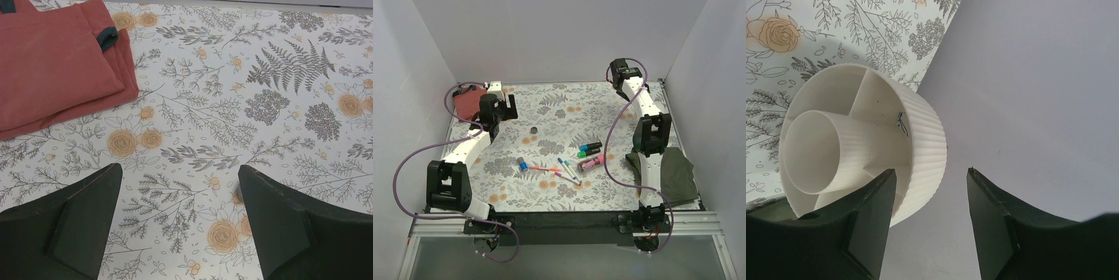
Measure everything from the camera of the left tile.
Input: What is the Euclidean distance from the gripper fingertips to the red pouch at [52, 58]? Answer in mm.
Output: The red pouch at [52, 58] is 269 mm away.
